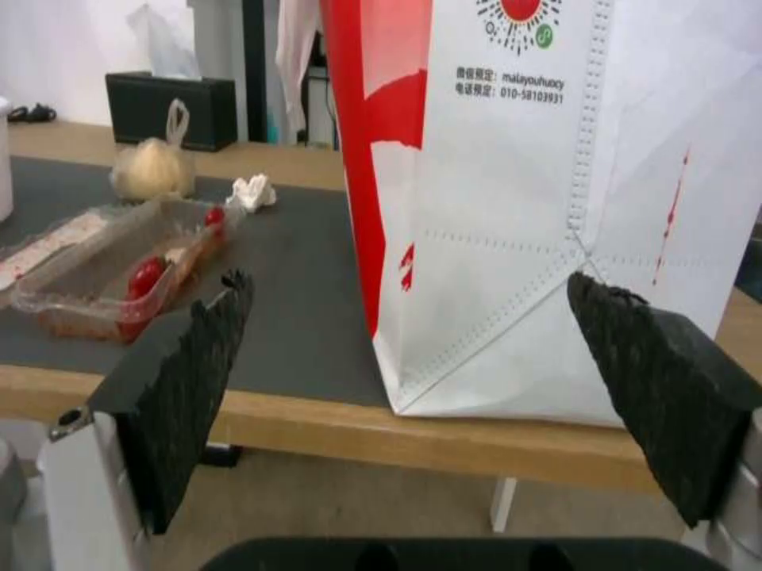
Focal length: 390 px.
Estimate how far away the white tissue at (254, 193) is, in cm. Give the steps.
True size ≈ 6.1 cm
Opposite edges: (226, 199), (274, 190)
Size in the image = sqrt((274 - 226)^2 + (199 - 190)^2) = 49 px
Distance = focal length * true size / size in the image = 390 * 6.1 / 49 = 48.6 cm
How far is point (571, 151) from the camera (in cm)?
20.2
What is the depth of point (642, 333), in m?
0.090
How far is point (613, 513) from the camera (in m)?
1.184
